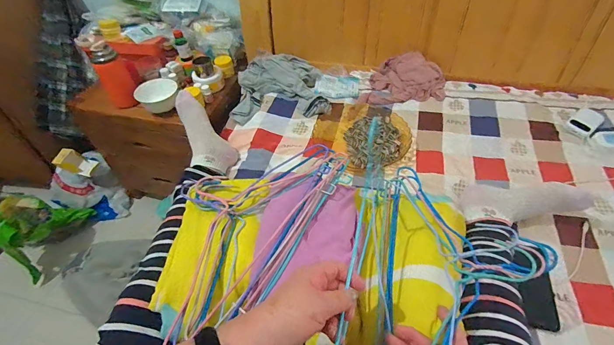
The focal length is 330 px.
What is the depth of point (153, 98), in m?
0.99
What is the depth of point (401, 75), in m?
0.96
